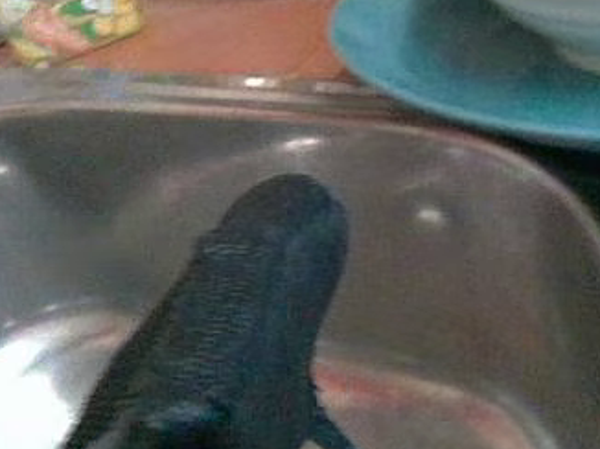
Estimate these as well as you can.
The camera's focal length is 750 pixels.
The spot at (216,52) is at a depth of 397 mm.
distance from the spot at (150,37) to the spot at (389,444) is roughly 259 mm
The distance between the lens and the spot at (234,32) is 414 mm.
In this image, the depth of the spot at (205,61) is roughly 389 mm.
